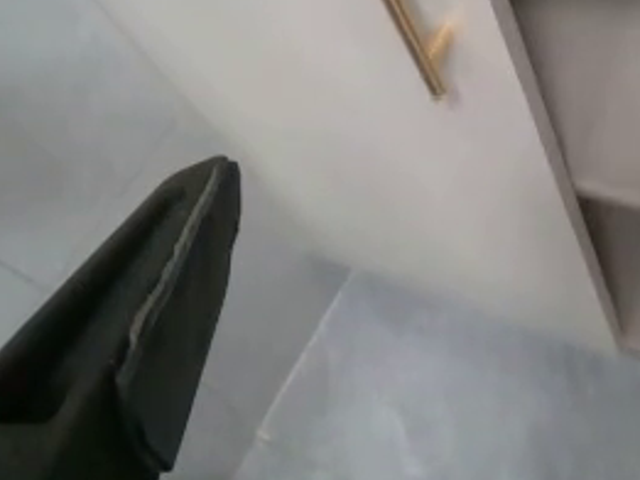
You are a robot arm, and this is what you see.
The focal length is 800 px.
The point at 62,243 or the point at 329,270: which one is farther away from the camera? -> The point at 329,270
From the camera's point of view, is the point at 418,113 more than 100 centimetres away? Answer yes or no. -> No
distance camera the point at 128,50
No need to be exact. Say it as you would aloud. -> Seventy-four centimetres
Which is more close to camera, the point at 67,160 or the point at 187,37? -> The point at 187,37
The point at 545,243 closer than 100 centimetres to the lens? Answer yes or no. -> Yes
